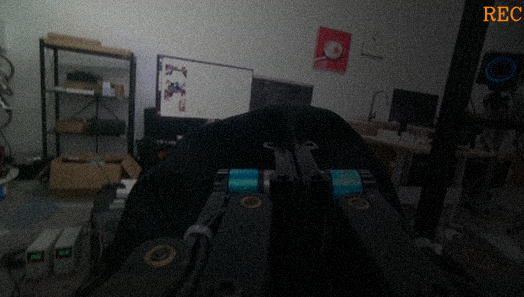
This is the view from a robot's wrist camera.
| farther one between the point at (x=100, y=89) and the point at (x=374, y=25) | point at (x=374, y=25) |
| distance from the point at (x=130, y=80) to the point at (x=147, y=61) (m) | 0.29 |
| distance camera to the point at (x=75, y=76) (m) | 2.50 |
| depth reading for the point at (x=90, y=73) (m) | 2.53 |
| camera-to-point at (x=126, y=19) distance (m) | 2.62 |
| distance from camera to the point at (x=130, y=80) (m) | 2.62 |
